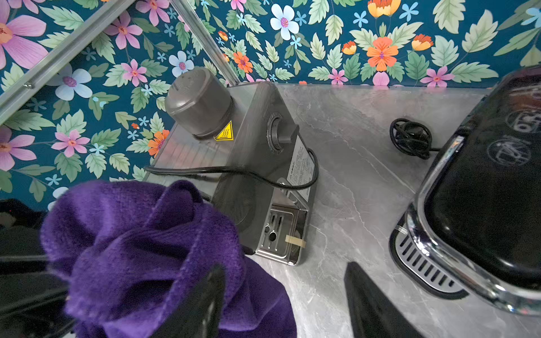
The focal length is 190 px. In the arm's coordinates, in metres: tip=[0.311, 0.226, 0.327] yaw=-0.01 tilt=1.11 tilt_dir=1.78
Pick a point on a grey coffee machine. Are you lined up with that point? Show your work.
Grey coffee machine: pixel (258, 146)
Where the gripper would land, going straight down: (351, 296)
Gap right in the picture ≈ -0.053 m
Gap up in the picture ≈ 0.133 m
Picture right, in the arm's axes = (cos(yaw), sin(yaw)) = (cos(-0.01), sin(-0.01)) = (1.000, -0.010)
Picture up, in the arm's axes = (-sin(yaw), cos(yaw)) = (0.010, 1.000)
Move = gap right × picture right + gap up × picture up = -0.053 × (1.000, -0.010) + 0.133 × (0.010, 1.000) = (-0.052, 0.134) m
New position = tip + move = (0.311, 0.226) + (-0.052, 0.134) = (0.259, 0.360) m
Distance to move = √((-0.052)² + 0.134²) = 0.144 m
Lined up (within 0.02 m)? 0.144 ≥ 0.02, so no
